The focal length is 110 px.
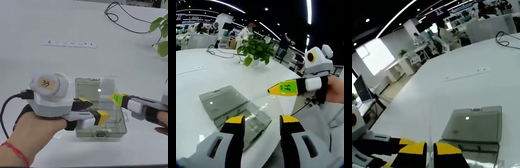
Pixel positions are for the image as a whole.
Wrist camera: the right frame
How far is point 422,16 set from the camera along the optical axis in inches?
214.16

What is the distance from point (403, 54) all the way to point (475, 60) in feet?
13.284

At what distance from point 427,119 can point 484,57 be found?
1.688 ft

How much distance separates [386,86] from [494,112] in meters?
5.300

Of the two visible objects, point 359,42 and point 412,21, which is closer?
point 359,42

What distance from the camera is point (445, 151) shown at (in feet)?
0.262

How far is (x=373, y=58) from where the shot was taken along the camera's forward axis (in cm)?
455.7

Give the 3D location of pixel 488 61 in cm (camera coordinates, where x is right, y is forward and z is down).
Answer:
(30.2, 55.2, -13.4)

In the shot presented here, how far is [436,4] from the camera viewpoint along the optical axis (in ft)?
15.646

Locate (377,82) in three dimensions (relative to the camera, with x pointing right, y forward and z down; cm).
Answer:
(-278.6, 449.7, -14.0)

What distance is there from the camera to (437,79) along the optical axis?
69.5 cm

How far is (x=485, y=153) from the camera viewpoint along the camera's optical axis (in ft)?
0.647

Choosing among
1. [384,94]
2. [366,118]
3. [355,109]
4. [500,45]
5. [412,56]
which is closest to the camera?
[355,109]

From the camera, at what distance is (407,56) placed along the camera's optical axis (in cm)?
370.8

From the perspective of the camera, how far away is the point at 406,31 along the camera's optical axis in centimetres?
620.6

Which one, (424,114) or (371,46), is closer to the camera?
(424,114)

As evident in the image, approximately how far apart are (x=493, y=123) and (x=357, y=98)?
3.481 m
